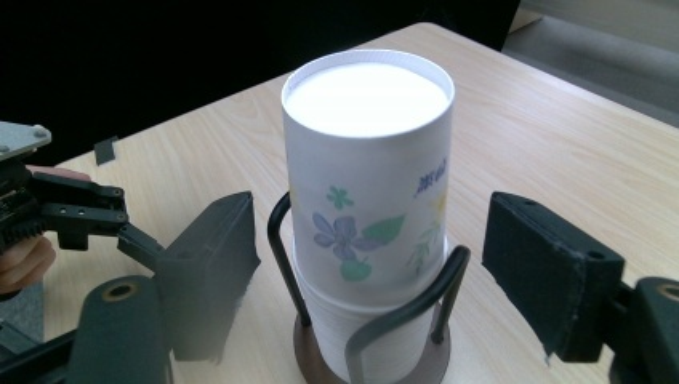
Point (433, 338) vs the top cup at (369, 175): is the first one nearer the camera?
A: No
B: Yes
A
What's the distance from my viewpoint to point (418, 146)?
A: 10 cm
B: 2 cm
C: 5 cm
A
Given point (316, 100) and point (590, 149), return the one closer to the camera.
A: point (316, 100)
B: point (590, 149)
A
